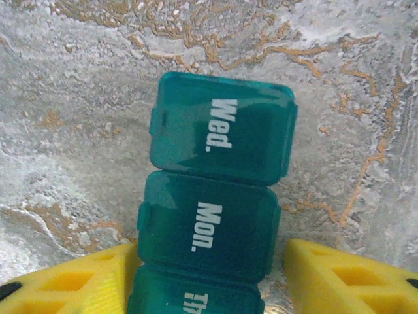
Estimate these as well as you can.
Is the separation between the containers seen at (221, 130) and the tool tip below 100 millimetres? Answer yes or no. yes
